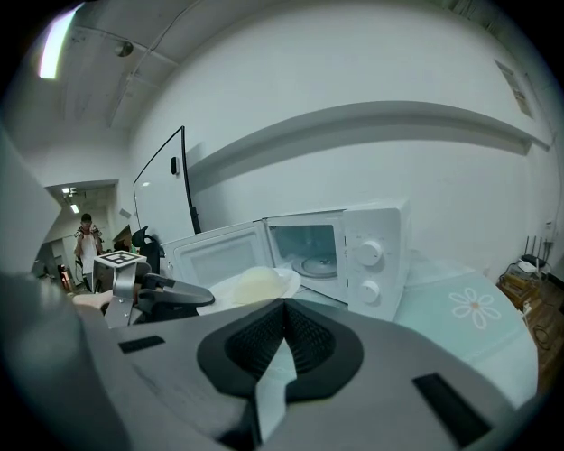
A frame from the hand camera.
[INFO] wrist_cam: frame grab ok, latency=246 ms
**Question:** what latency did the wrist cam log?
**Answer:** The wrist cam logged a latency of 246 ms.

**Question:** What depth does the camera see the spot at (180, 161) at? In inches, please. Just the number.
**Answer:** 28

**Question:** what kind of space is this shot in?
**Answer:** indoor room with white walls, like a lab or workshop

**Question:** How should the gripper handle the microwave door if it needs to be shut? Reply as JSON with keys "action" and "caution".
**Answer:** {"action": "push the open door gently around its hinge until it closes", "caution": "make sure nothing is in the door's path first"}

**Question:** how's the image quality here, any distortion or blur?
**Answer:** There's strong fisheye distortion with dark corners, and the close-up gripper parts look a bit soft.

